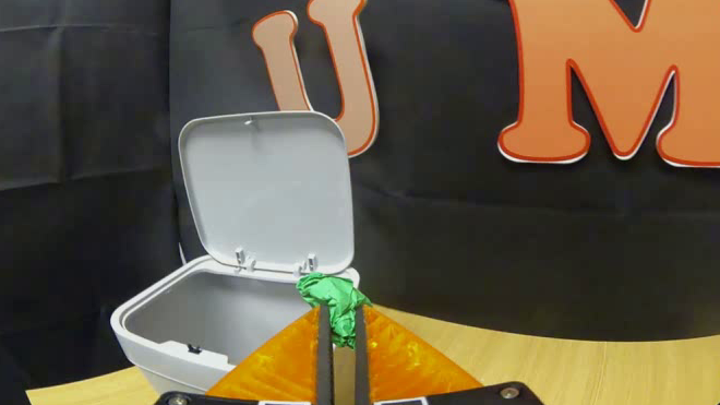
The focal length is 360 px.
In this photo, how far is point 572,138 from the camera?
1.204ft

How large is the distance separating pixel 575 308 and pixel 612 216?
0.188m

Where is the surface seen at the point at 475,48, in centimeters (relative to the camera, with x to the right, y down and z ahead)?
(15.4, -21.9, 39.3)

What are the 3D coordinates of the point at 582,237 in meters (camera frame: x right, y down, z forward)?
(0.308, 0.066, 0.414)

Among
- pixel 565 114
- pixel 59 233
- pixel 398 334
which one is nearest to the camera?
pixel 398 334

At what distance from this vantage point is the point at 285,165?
0.345 meters

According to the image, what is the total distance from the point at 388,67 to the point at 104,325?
110.6 cm

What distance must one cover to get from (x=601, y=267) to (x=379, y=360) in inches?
18.18

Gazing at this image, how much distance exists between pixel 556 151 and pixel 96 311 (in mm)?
1180

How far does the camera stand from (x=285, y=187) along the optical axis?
0.355 m

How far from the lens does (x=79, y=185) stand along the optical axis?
665mm

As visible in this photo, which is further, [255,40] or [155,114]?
[155,114]

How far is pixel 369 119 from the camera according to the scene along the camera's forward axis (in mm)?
519

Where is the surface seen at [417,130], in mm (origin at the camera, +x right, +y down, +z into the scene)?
(84, -116, 490)

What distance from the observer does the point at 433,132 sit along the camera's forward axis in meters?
0.477

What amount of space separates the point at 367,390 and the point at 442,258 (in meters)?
0.490

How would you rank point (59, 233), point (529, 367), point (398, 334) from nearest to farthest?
point (398, 334), point (529, 367), point (59, 233)

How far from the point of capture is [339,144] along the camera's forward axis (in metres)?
0.330

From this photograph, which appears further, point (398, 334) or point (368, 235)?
point (368, 235)

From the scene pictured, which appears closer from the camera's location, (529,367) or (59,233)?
(529,367)

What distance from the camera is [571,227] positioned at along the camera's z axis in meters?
0.418

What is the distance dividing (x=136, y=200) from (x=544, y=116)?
808mm

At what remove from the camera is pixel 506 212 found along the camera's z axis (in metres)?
0.464
